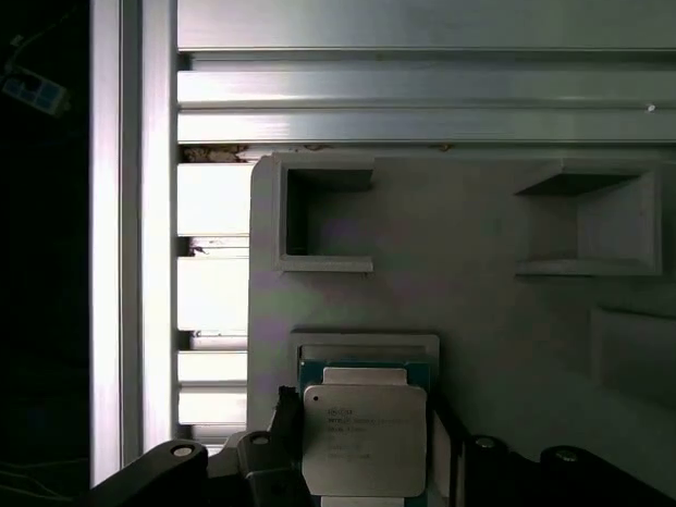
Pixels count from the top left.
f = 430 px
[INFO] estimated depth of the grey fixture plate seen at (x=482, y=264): 6.9 in
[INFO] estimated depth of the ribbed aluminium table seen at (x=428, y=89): 7.3 in
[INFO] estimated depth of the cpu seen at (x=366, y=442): 5.7 in
